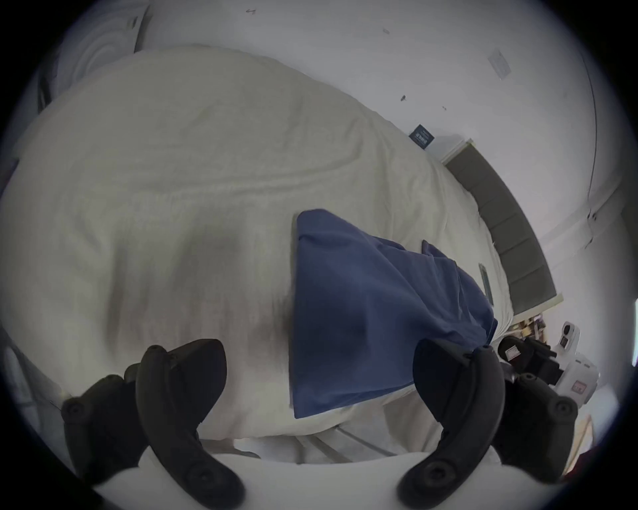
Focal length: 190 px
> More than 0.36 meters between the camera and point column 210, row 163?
No
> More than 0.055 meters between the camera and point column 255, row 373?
Yes
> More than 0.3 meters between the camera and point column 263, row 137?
No
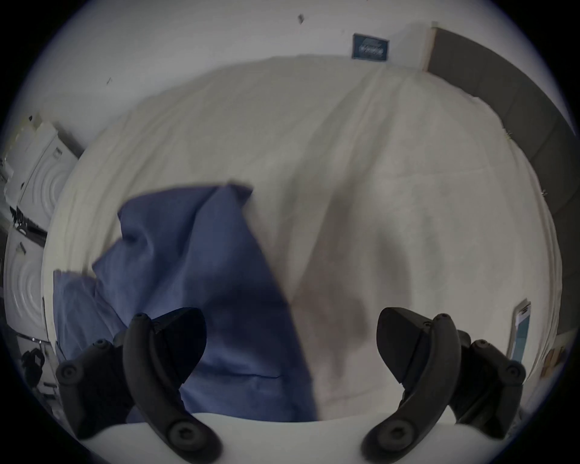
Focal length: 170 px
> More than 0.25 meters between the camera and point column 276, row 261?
No
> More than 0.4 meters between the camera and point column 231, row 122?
No
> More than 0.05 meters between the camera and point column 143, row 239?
Yes
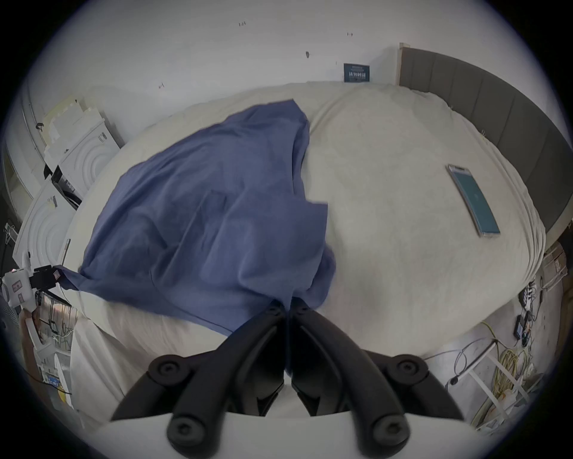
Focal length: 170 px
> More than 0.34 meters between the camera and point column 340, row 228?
No
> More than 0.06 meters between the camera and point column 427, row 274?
Yes
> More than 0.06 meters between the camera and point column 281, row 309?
Yes
